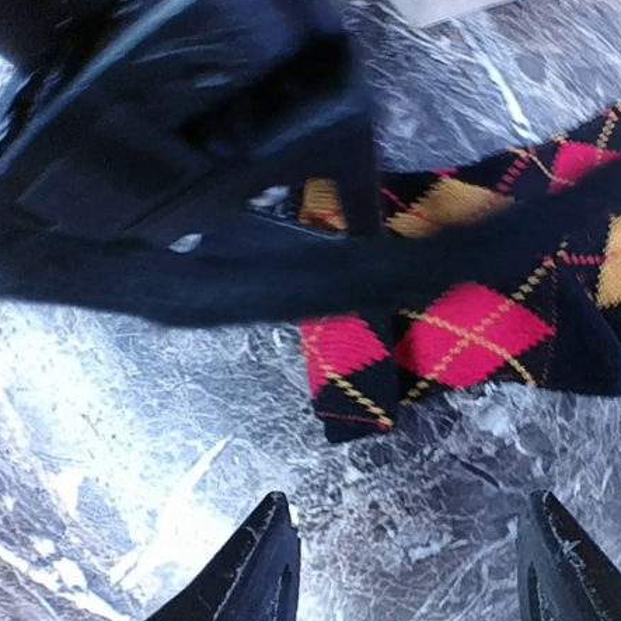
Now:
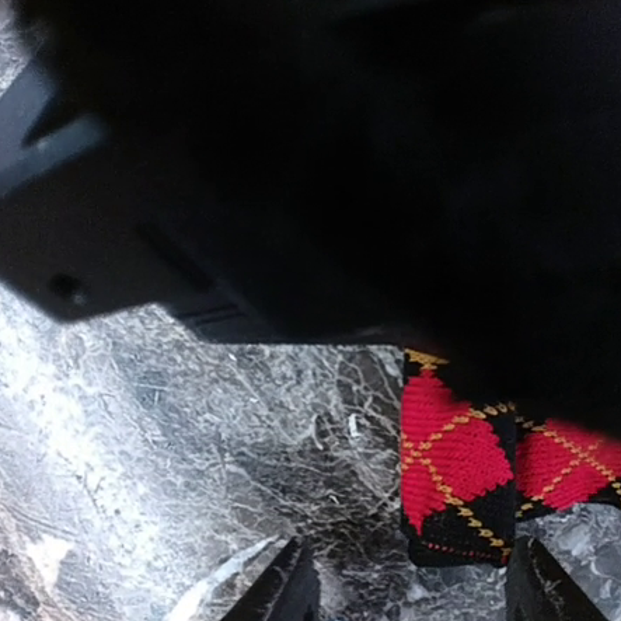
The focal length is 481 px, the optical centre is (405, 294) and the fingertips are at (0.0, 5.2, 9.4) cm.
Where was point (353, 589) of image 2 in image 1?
[299, 475]
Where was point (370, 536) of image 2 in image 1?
[305, 427]
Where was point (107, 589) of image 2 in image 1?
[113, 502]
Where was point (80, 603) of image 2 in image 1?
[95, 519]
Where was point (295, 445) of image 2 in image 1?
[235, 360]
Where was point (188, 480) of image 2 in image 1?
[161, 401]
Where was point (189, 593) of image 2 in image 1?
[173, 494]
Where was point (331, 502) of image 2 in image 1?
[269, 402]
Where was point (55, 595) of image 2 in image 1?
[76, 516]
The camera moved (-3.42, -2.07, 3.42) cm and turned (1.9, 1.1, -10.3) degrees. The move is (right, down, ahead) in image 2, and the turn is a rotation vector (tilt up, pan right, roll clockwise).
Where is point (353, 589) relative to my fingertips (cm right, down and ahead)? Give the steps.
Match in image 1: (299, 475)
Lens distortion: too large to triangulate
Depth by eye ≈ 10.9 cm
Right of the camera ≈ -1.3 cm
Down from the camera ≈ 7.7 cm
From the fingertips = (right, down, depth) − fingertips = (-1.3, 7.7, 10.9) − (0.0, 5.2, 9.4) = (-1.3, 2.5, 1.5) cm
Would closing now pinch that exact spot? no
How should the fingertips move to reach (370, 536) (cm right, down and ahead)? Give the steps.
Match in image 1: (305, 427)
Lens distortion: too large to triangulate
Depth by eye ≈ 11.1 cm
Right of the camera ≈ -0.9 cm
Down from the camera ≈ 6.1 cm
From the fingertips = (right, down, depth) − fingertips = (-0.9, 6.1, 11.1) − (0.0, 5.2, 9.4) = (-0.9, 0.9, 1.7) cm
Would closing now pinch that exact spot? maybe
